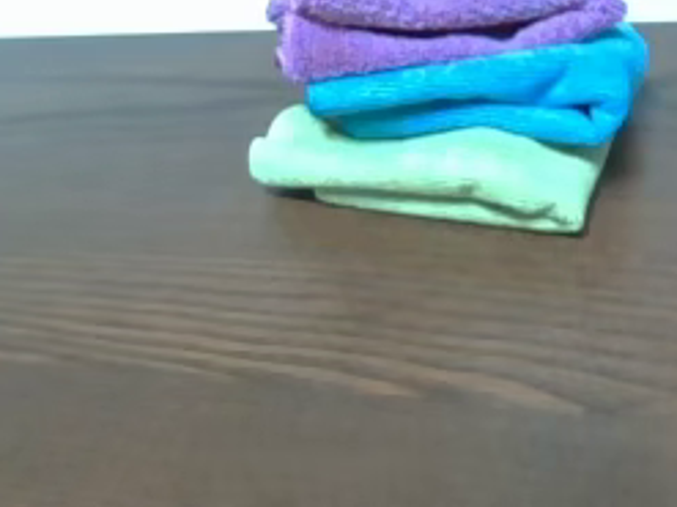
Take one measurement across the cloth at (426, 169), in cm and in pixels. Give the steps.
Physical span: about 16.1 cm
Opposite edges: (250, 147), (590, 190)
Apparent span = sqrt((590 - 250)^2 + (190 - 147)^2) = 343 px
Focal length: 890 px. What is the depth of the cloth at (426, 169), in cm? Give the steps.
Distance = focal length * physical span / apparent span = 890 * 16.1 / 343 = 41.8 cm
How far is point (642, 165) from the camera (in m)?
0.428
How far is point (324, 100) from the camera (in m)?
0.403
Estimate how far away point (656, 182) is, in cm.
41.7
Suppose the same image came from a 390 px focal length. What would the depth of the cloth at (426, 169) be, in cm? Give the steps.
Distance = focal length * physical span / apparent span = 390 * 16.1 / 343 = 18.3 cm
